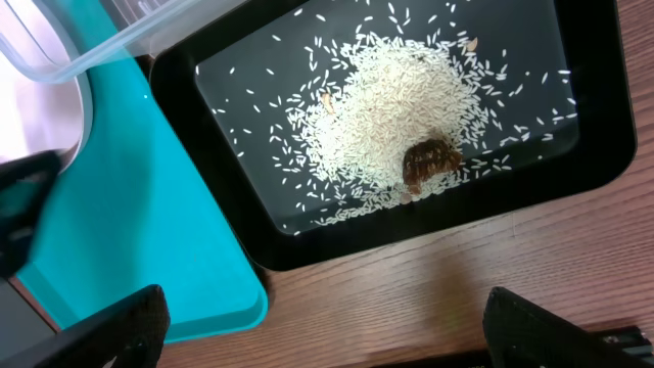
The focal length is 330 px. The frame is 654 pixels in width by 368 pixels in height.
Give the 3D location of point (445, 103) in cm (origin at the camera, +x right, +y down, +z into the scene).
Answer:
(8.4, -5.5, 23.0)

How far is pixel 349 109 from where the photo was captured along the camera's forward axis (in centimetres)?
24.6

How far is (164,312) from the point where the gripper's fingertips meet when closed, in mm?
46

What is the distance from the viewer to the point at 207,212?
1.032ft

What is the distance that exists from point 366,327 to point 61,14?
15.14 inches

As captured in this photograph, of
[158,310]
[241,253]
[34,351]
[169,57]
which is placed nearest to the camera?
[34,351]

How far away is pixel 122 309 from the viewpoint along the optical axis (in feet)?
0.25

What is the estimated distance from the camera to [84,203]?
0.34 metres

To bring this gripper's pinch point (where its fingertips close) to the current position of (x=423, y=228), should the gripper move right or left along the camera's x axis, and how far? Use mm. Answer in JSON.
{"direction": "right", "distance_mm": 75}

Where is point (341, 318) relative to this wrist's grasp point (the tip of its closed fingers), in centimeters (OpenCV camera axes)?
(1.8, 10.4, 24.4)

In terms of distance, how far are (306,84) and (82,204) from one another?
0.904ft

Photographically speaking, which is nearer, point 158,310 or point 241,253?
point 158,310

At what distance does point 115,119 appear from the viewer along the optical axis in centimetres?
29.2

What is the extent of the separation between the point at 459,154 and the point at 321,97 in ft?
0.35

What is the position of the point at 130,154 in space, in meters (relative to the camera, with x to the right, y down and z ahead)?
(-0.179, -0.026, 0.305)

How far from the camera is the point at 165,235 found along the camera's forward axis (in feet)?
1.11

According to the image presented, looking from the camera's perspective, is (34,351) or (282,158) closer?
(34,351)

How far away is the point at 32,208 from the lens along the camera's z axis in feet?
0.72

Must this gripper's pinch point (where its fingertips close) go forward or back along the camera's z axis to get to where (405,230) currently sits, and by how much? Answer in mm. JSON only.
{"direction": "forward", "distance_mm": 162}

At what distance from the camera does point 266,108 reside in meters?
0.26

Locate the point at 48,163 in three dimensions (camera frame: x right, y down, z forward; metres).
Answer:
(-0.196, -0.014, 0.233)

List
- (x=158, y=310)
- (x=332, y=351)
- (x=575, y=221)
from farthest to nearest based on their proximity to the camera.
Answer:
(x=332, y=351), (x=575, y=221), (x=158, y=310)

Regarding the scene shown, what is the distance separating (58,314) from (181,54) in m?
0.39

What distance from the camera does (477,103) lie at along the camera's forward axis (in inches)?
8.99

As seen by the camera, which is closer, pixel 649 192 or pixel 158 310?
pixel 158 310

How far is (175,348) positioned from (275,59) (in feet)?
1.24

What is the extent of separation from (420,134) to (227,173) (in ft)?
0.52
